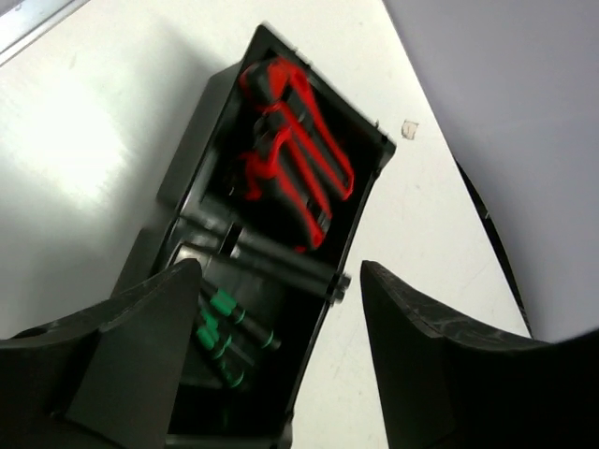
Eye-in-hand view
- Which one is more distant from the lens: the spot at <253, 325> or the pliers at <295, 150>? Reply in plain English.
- Looks like the spot at <253, 325>.
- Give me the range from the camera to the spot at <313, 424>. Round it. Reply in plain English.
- I'd say 38 cm.
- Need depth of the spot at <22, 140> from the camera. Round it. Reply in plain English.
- Somewhere near 21 cm.
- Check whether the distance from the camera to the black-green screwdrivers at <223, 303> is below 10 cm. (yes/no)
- no
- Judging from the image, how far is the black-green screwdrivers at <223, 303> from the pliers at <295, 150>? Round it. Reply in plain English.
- That's roughly 13 cm.
